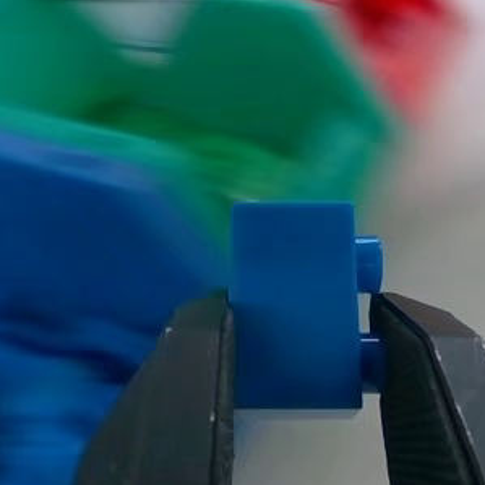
The small blue block near (300, 268) sits 9.3 centimeters from the camera.
Tip to tip, the small blue block near (300, 268) measures about 3.0 centimeters.
The estimated width of the small blue block near (300, 268) is 1.8 centimeters.
